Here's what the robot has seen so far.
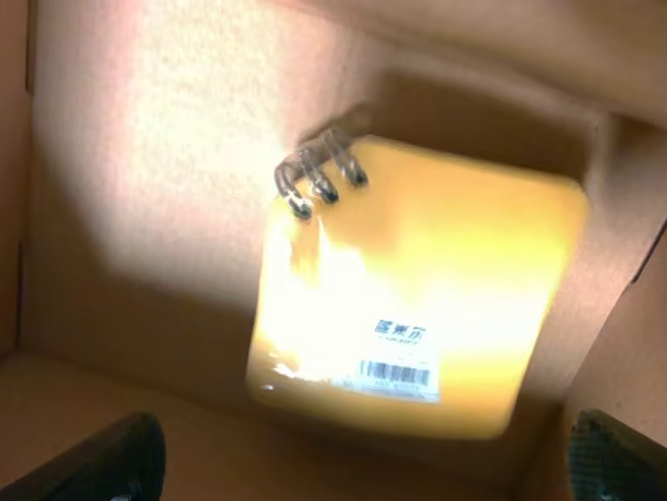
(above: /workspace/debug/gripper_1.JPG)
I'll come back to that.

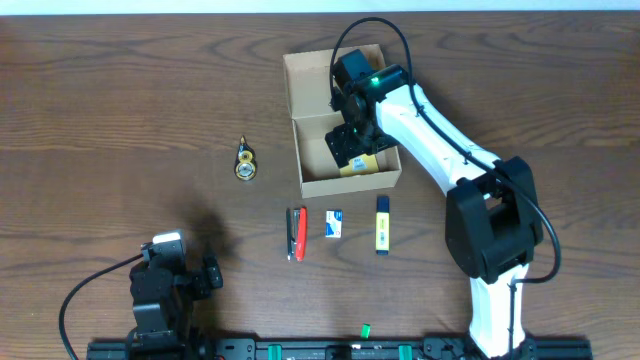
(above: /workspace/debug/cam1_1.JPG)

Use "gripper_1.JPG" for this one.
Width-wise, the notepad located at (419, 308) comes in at 7.7 centimetres.
